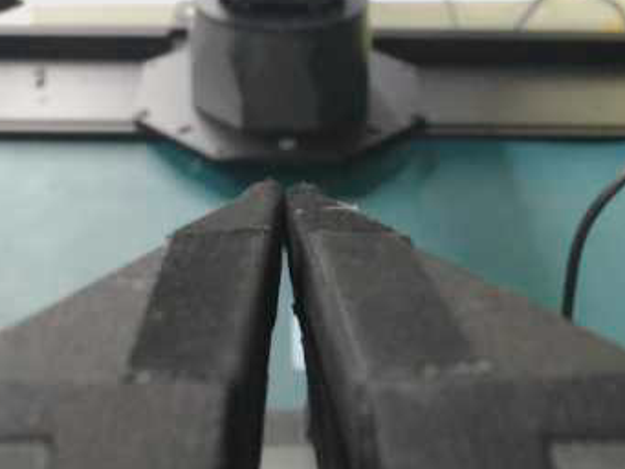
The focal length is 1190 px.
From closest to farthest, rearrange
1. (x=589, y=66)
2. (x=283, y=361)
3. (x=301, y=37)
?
(x=283, y=361)
(x=301, y=37)
(x=589, y=66)

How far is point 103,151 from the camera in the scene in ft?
2.644

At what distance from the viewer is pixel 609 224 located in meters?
0.752

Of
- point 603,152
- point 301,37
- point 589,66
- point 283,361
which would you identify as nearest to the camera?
point 283,361

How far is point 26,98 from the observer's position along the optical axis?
0.868m

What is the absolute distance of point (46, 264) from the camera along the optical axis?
68.8 centimetres

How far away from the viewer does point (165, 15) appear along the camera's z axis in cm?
106.6

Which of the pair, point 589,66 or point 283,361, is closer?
point 283,361

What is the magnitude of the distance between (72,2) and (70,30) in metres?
0.130

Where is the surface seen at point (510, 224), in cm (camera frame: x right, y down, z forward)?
(12.4, -0.6, 74.7)

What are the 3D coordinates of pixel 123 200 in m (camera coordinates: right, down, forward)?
(-0.120, -0.021, 0.751)

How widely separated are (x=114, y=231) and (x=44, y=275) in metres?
0.059

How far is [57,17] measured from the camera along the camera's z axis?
3.489ft

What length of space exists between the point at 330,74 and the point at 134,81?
215mm

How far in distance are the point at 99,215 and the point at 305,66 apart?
15.7 centimetres

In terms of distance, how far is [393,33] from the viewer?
37.40 inches

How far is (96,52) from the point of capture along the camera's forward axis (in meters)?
0.933

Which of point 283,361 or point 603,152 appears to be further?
point 603,152

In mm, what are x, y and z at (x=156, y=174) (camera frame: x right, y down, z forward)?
(-102, -39, 780)

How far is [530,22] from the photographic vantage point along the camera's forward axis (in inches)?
42.69

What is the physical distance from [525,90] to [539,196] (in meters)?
0.158

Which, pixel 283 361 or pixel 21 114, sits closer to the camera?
pixel 283 361

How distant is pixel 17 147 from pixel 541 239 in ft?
1.159
